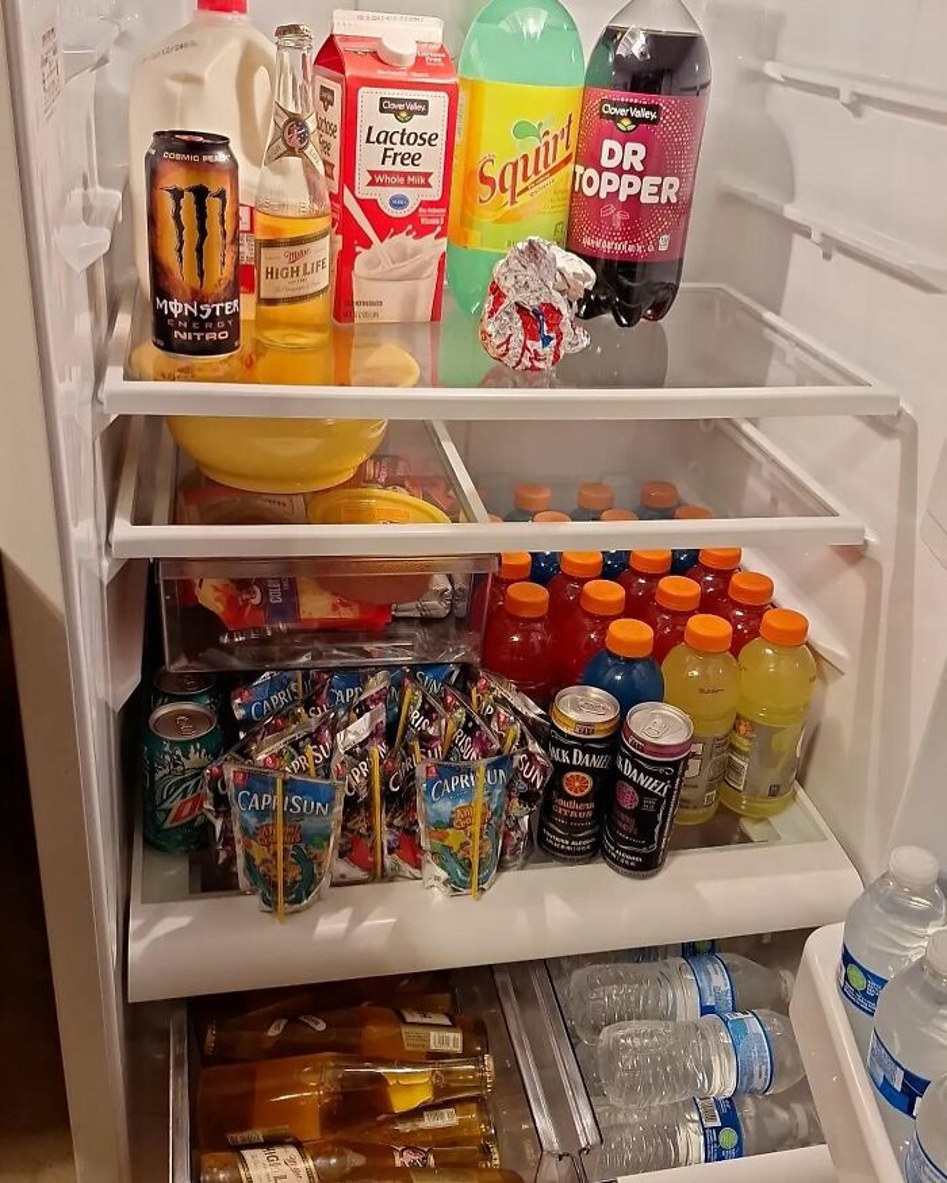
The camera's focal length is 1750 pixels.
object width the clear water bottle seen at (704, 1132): 0.05 meters
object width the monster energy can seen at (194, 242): 0.06 meters
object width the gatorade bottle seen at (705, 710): 0.06 meters
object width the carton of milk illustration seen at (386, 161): 0.10 meters
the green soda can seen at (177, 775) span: 0.12 meters
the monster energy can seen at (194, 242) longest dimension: 0.16 meters
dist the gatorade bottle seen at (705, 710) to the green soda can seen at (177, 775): 0.44 meters
